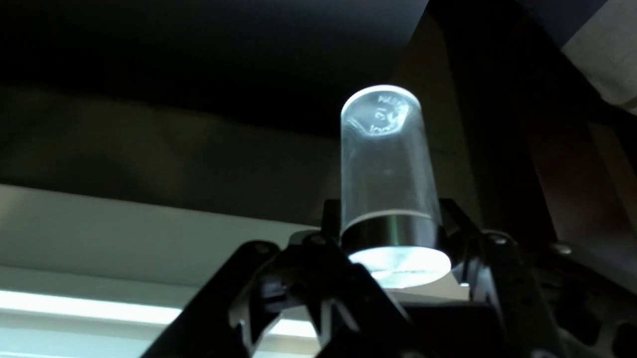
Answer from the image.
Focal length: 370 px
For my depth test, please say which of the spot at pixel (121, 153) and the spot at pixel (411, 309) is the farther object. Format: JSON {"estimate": "spot at pixel (121, 153)"}
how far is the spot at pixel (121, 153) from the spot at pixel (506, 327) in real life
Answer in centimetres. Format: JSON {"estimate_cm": 33.1}
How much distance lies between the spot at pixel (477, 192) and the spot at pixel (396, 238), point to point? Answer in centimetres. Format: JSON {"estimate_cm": 27.1}
